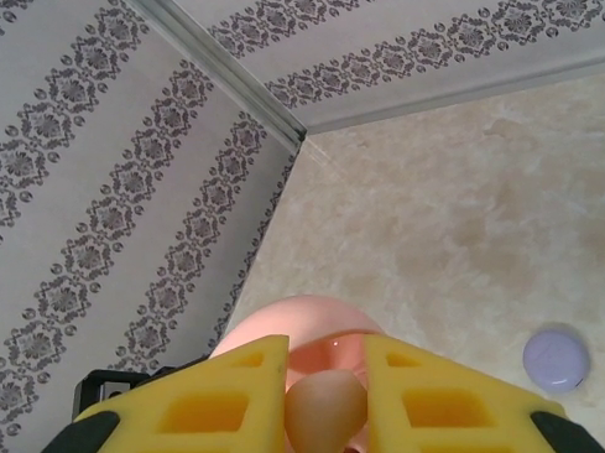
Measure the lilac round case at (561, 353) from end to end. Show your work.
Physical size ≈ 5.4 cm
Edge pixels: (533, 382), (579, 336)
Size in the image = √((579 − 533)² + (382 − 336)²) = 65 px
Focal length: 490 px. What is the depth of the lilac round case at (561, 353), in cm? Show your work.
Depth = focal length × physical size / size in the image = 490 × 5.4 / 65 = 40.7 cm
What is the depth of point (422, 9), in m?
0.604
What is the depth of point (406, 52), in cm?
67.3
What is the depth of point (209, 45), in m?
0.790
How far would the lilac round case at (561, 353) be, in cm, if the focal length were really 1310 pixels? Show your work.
Depth = focal length × physical size / size in the image = 1310 × 5.4 / 65 = 108.8 cm
